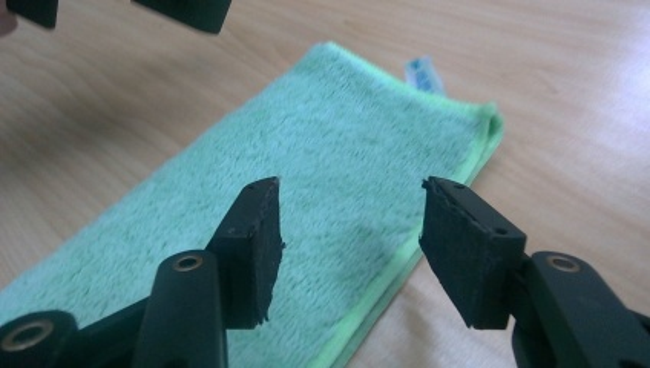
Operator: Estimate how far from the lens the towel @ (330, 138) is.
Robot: about 179 mm
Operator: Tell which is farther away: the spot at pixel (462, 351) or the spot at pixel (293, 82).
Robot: the spot at pixel (293, 82)
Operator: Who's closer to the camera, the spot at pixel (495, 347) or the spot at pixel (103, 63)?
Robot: the spot at pixel (495, 347)
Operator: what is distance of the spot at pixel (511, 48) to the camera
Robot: about 220 mm
